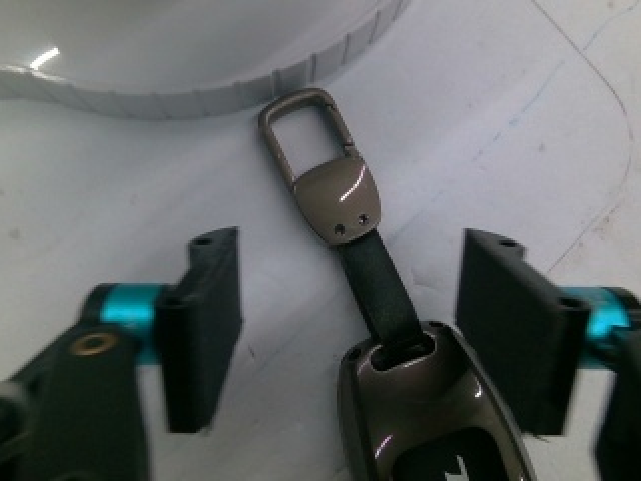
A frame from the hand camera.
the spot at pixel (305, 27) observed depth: 11.0 cm
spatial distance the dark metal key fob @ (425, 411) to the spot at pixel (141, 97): 10.2 cm
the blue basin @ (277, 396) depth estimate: no blue basin visible
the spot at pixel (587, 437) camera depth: 11.7 cm
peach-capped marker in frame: no
